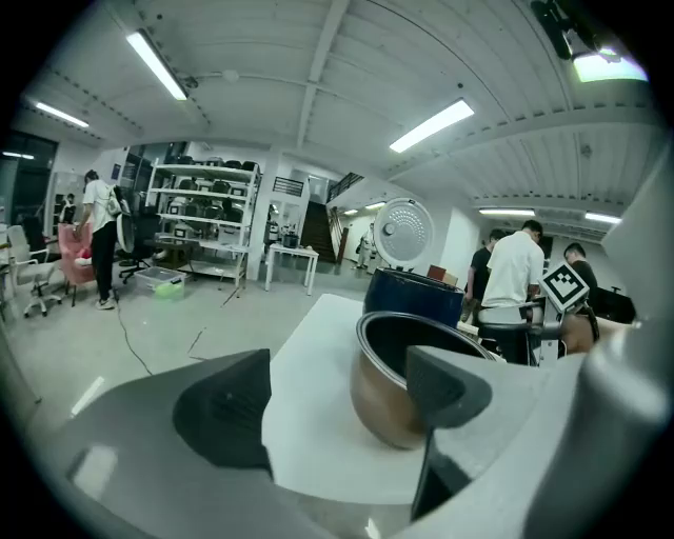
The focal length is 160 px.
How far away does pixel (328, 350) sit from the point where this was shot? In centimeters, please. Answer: 36.6 centimeters
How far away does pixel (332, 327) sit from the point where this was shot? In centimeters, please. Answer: 47.8 centimeters
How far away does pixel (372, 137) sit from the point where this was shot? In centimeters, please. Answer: 215.6 centimeters
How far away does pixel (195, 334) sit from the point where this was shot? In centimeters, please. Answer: 108.7 centimeters
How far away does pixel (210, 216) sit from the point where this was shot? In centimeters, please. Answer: 212.9 centimeters
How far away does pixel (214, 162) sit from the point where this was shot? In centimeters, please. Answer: 197.9 centimeters
